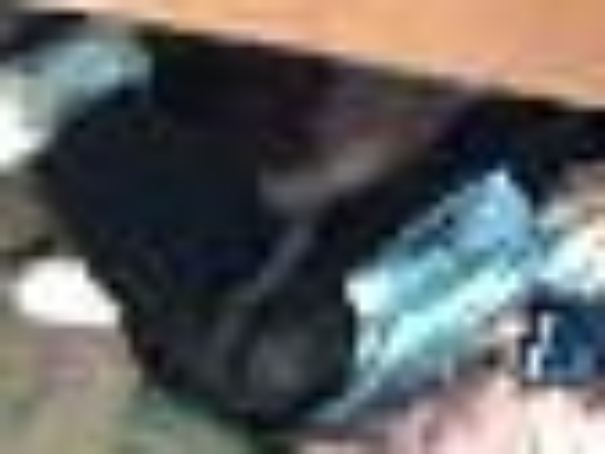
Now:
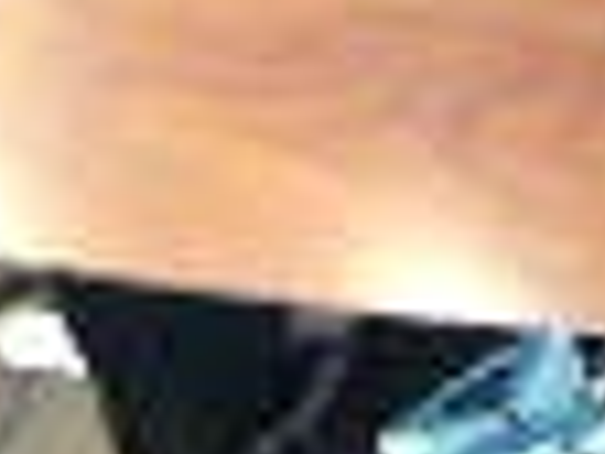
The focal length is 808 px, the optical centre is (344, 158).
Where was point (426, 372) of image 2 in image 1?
[385, 225]
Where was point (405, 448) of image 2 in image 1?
[370, 288]
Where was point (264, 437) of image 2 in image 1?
[244, 287]
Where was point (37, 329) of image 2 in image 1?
[53, 280]
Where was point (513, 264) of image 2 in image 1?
[341, 2]
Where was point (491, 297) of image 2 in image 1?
[329, 30]
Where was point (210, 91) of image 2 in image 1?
out of view
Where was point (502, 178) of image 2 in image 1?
out of view
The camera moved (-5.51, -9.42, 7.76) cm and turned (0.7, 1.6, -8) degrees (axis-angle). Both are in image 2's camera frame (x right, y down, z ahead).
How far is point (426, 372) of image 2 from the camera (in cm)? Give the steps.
Same point in image 1: (385, 225)
Lens distortion: small
Corrected for the turn = (385, 225) rotated by (-0.7, -1.6, 8) degrees = (352, 238)
Shift in y = 238 − 372 = -134 px
Pixels from centre = 238 − 158 = 80 px
Depth = (focal length × move down − pixels from centre × move ahead) ÷ shift = (808 × (-9.42) − 80 × 7.76) ÷ (-134) = (-7611.36 − 620.8) ÷ (-134) = -8232.16 ÷ (-134) = 61.4 cm
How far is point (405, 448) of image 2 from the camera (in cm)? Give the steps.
Same point in image 1: (370, 288)
Lens distortion: too large to triangulate
Depth by eye ≈ 54.2 cm
